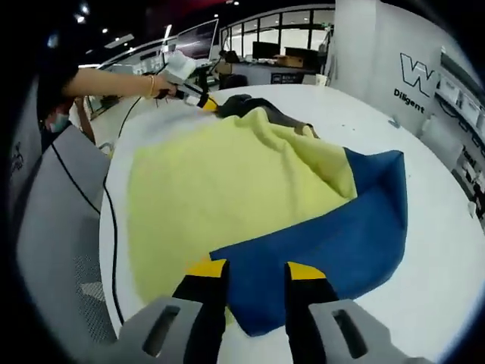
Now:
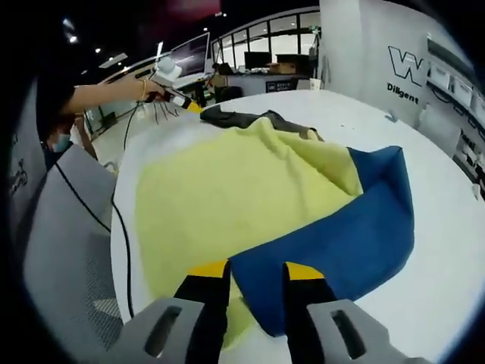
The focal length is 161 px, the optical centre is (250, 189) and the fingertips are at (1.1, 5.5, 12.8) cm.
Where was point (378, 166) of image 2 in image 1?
[376, 170]
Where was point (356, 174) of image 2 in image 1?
[351, 176]
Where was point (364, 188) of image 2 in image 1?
[359, 191]
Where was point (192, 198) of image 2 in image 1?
[183, 186]
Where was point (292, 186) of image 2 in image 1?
[285, 183]
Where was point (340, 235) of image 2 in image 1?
[330, 237]
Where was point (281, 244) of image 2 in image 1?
[270, 241]
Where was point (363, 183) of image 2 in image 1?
[358, 186]
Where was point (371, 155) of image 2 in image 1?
[369, 158]
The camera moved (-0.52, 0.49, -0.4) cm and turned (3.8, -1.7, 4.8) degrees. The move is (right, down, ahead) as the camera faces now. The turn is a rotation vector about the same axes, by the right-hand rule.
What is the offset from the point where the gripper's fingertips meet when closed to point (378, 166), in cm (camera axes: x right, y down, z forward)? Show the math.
Match in image 1: (376, 170)
Lens distortion: too large to triangulate
Estimated depth ≈ 17.3 cm
Right of the camera ≈ 18.2 cm
Down from the camera ≈ -3.3 cm
From the fingertips = (right, down, depth) - fingertips = (18.2, -3.3, 17.3) - (1.1, 5.5, 12.8) = (17.1, -8.8, 4.5) cm
Between the fingers? no
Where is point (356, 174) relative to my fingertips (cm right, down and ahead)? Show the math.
Match in image 1: (351, 176)
Lens distortion: too large to triangulate
Estimated depth ≈ 19.2 cm
Right of the camera ≈ 15.1 cm
Down from the camera ≈ -2.2 cm
From the fingertips = (right, down, depth) - fingertips = (15.1, -2.2, 19.2) - (1.1, 5.5, 12.8) = (14.0, -7.7, 6.4) cm
Between the fingers? no
